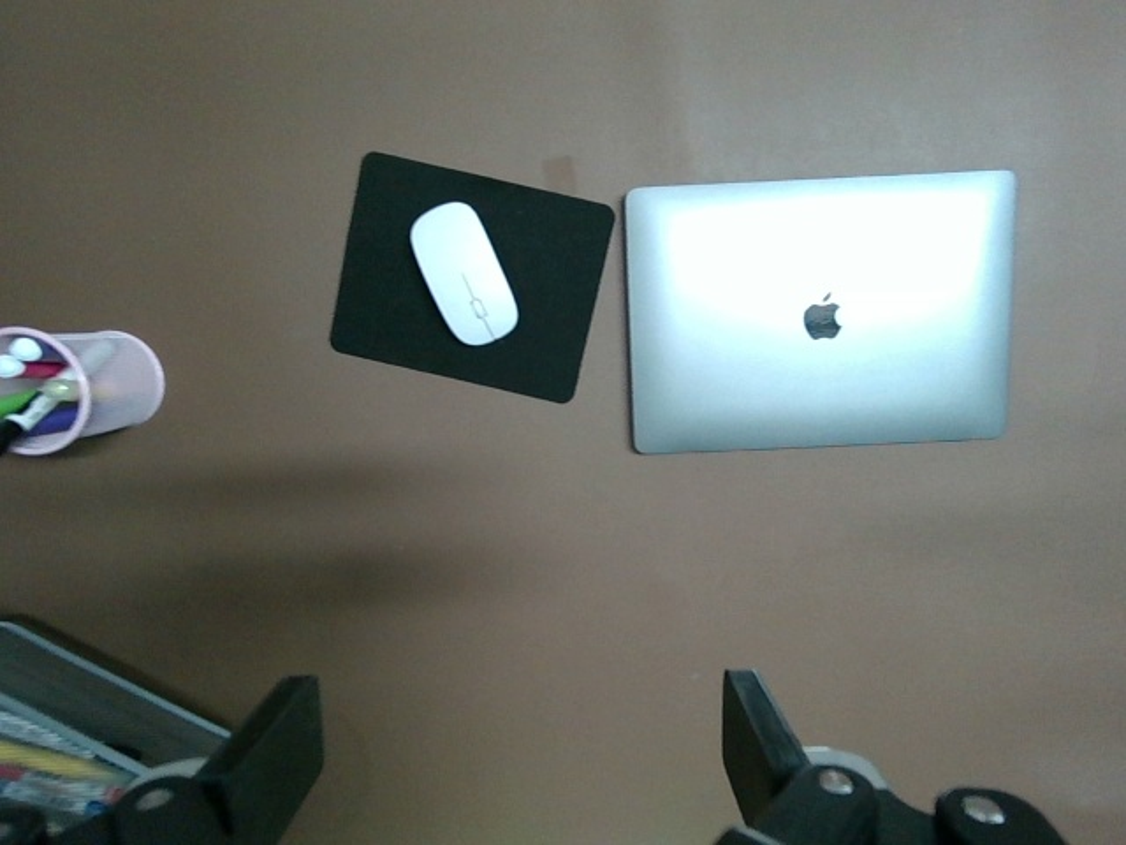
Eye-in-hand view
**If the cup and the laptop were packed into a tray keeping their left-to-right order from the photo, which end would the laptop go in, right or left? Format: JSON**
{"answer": "right"}

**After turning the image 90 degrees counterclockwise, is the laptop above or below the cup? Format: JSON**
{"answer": "above"}

